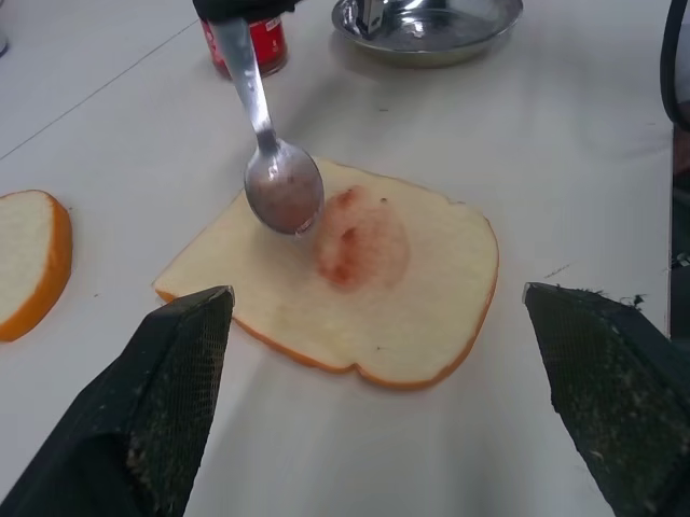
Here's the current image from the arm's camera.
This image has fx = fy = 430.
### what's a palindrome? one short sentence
A palindrome is a word or phrase that reads the same forwards and backwards.

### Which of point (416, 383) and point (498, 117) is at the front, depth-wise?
point (416, 383)

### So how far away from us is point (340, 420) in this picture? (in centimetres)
16

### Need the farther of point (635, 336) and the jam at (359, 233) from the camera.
jam at (359, 233)

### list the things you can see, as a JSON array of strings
["spoon", "bread slice", "part of another bread slice", "metal bowl", "red container", "black gripper fingers", "white table", "black cable"]

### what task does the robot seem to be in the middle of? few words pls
spreading something red on bread

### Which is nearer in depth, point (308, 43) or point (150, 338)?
point (150, 338)

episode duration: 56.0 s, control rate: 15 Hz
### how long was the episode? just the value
56.0 s

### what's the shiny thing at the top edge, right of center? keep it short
a metal bowl

